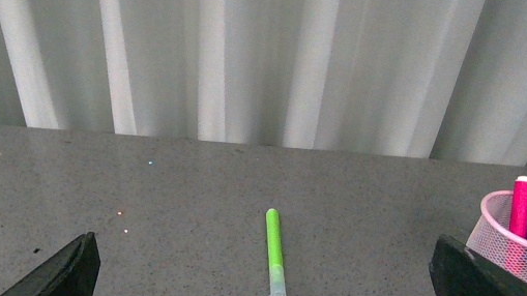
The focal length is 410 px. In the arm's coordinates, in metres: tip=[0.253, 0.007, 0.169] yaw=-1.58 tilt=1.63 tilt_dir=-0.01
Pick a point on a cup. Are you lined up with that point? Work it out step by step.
Cup: at (514, 241)
Where the gripper would land if lowered straight down: below the image
Offset right in the image: about 0.264 m
Offset up in the image: about 0.222 m
Image right, in the arm's axes = (cos(yaw), sin(yaw)) = (cos(-1.58), sin(-1.58)) = (-0.009, -1.000)
Image up, in the arm's axes = (-sin(yaw), cos(yaw)) = (1.000, -0.009)
Move = offset right * image right + offset up * image up = 0.264 * (-0.009, -1.000) + 0.222 * (1.000, -0.009) = (0.220, -0.266) m
Target = tip + move = (0.253, 0.007) + (0.220, -0.266) = (0.473, -0.259) m
Distance to move = sqrt(0.220^2 + (-0.266)^2) = 0.345 m
Lined up (within 0.02 m)? 0.345 >= 0.02, so no
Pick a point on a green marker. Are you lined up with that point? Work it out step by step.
Green marker: at (274, 253)
Where the gripper would land if lowered straight down: below the image
Offset right in the image: about 0.055 m
Offset up in the image: about 0.285 m
Image right, in the arm's axes = (cos(yaw), sin(yaw)) = (cos(-1.58), sin(-1.58)) = (-0.009, -1.000)
Image up, in the arm's axes = (-sin(yaw), cos(yaw)) = (1.000, -0.009)
Move = offset right * image right + offset up * image up = 0.055 * (-0.009, -1.000) + 0.285 * (1.000, -0.009) = (0.285, -0.058) m
Target = tip + move = (0.253, 0.007) + (0.285, -0.058) = (0.538, -0.051) m
Distance to move = sqrt(0.285^2 + (-0.058)^2) = 0.291 m
Lined up (within 0.02 m)? 0.291 >= 0.02, so no
